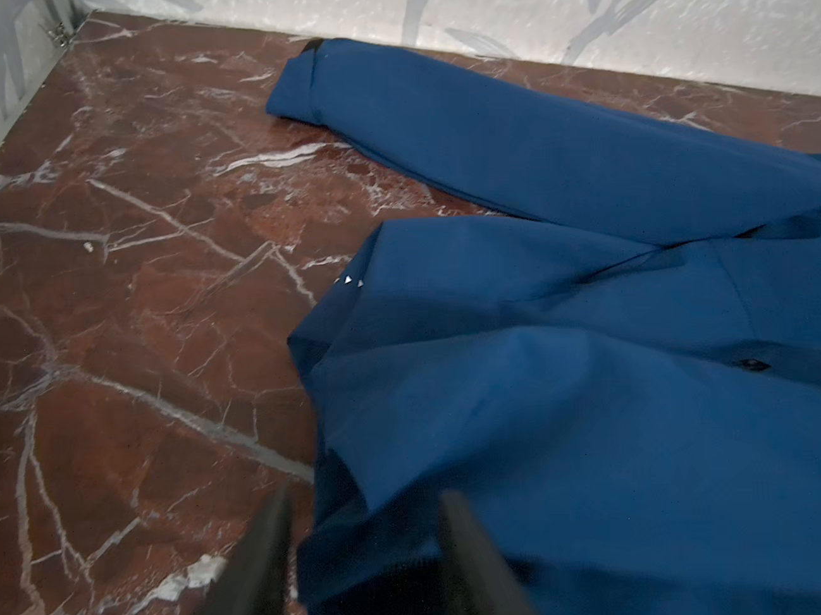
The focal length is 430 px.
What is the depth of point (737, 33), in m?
0.513
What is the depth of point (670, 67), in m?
0.543
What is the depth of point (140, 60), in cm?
41.5
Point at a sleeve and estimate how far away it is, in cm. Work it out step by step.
Position in the image: (559, 160)
Edges: (276, 85), (784, 217)
Size in pixels = sqrt((784 - 276)**2 + (217 - 85)**2) = 525 px
Actual size ~ 39.4 cm
Distance = focal length * actual size / size in pixels = 430 * 39.4 / 525 = 32.3 cm
